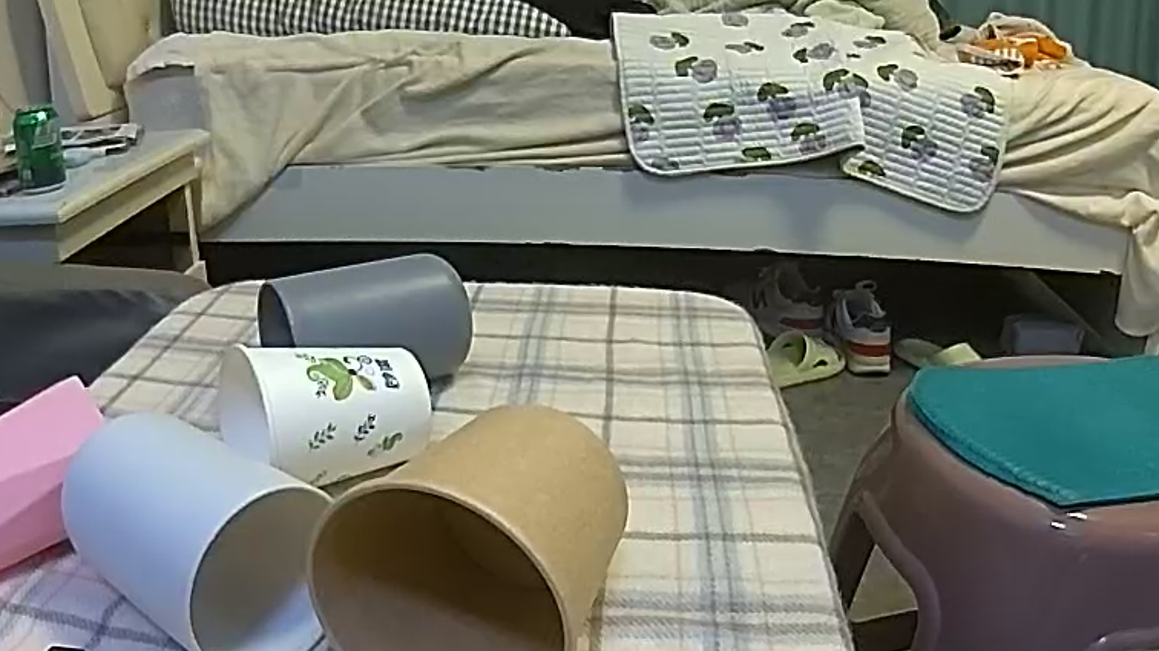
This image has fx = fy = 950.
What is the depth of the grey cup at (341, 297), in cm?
49.5
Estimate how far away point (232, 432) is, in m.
0.426
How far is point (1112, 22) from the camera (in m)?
2.608
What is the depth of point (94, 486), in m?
0.318
